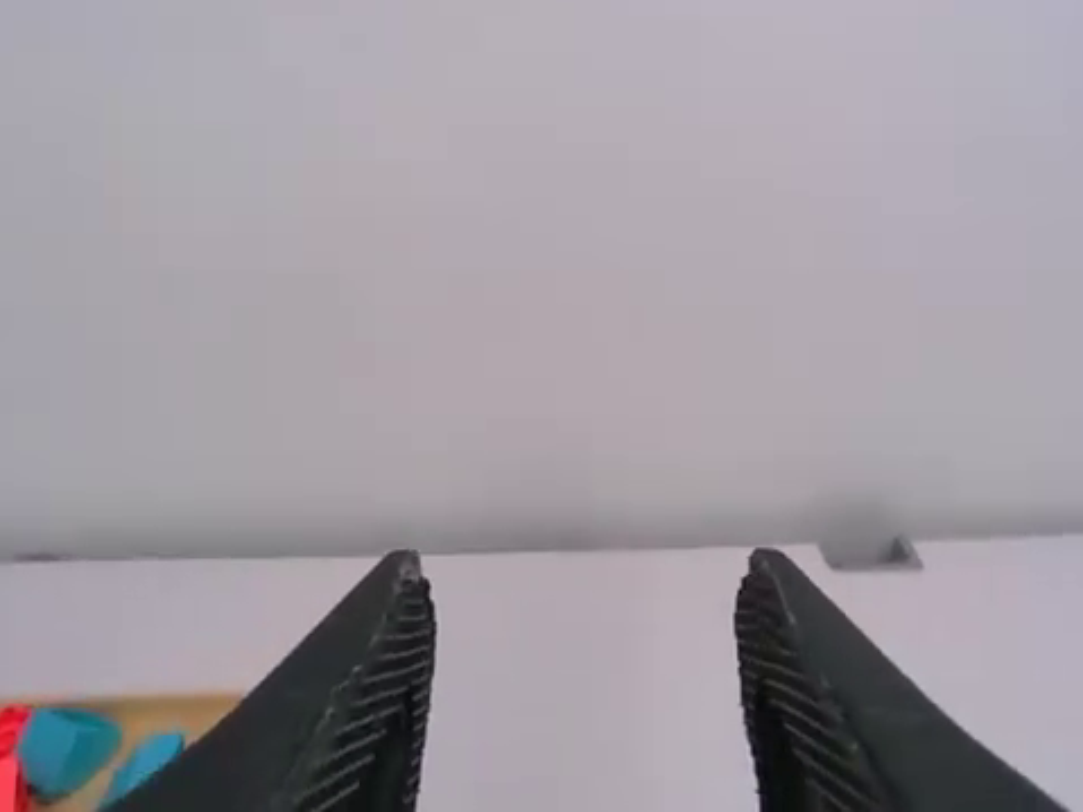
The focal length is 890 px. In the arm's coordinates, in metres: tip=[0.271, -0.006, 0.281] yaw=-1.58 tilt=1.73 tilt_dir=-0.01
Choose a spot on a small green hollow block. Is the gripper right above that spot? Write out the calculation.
Small green hollow block: at (66, 745)
Going straight down, the gripper lands: below the picture
Offset right in the picture ≈ -0.241 m
Offset up in the picture ≈ 0.255 m
Picture right, in the arm's axes = (cos(yaw), sin(yaw)) = (cos(-1.58), sin(-1.58)) = (-0.009, -1.000)
Picture up, in the arm's axes = (-sin(yaw), cos(yaw)) = (1.000, -0.009)
Move = offset right × picture right + offset up × picture up = -0.241 × (-0.009, -1.000) + 0.255 × (1.000, -0.009) = (0.257, 0.239) m
Goal = tip + move = (0.271, -0.006) + (0.257, 0.239) = (0.528, 0.233) m
Distance to move = √(0.257² + 0.239²) = 0.351 m
Lined up (within 0.02 m)? 0.351 ≥ 0.02, so no
